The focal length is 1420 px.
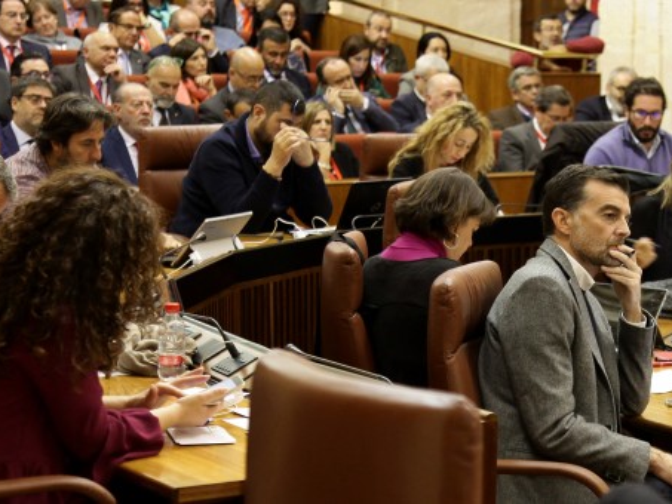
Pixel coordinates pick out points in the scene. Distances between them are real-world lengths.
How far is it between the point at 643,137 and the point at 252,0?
5236 millimetres

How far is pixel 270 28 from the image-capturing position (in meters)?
9.58

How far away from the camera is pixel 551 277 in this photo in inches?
120

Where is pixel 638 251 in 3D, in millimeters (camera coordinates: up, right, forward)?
(2, 1013, 4727)

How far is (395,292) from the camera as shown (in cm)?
364

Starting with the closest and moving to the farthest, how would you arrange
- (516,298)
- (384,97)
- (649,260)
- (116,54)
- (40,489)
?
(40,489)
(516,298)
(649,260)
(116,54)
(384,97)

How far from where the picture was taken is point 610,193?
10.9 ft

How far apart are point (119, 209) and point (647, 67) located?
25.8ft

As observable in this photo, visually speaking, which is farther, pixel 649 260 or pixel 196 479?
pixel 649 260

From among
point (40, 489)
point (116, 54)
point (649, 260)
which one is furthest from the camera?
point (116, 54)

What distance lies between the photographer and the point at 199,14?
33.9 feet

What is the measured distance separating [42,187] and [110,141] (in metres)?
3.90

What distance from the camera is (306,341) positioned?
218 inches

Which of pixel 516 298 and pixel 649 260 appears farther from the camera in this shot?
pixel 649 260

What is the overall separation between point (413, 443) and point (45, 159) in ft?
9.86

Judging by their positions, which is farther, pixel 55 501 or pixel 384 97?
pixel 384 97

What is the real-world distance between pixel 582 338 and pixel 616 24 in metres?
7.42

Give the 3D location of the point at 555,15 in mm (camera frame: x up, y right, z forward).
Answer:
(2166, 2010, 12940)

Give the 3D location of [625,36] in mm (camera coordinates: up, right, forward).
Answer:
(1535, 2057, 10040)

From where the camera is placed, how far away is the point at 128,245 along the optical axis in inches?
100

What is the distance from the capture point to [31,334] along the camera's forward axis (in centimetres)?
250

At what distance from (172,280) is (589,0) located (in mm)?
8607

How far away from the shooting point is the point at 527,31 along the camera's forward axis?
13.9 m
